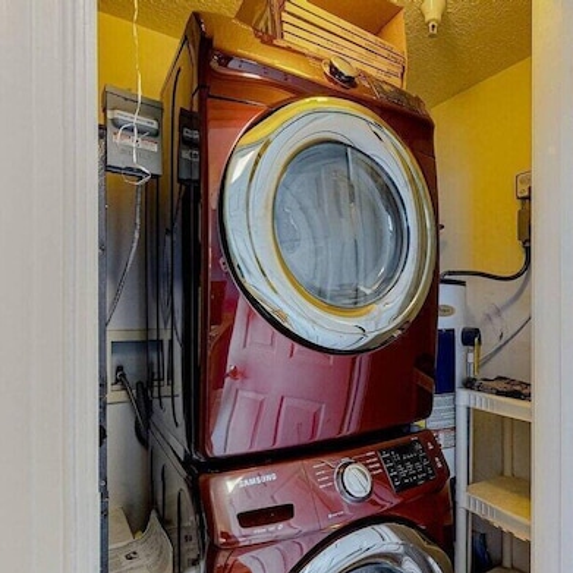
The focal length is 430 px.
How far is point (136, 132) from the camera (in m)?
1.015
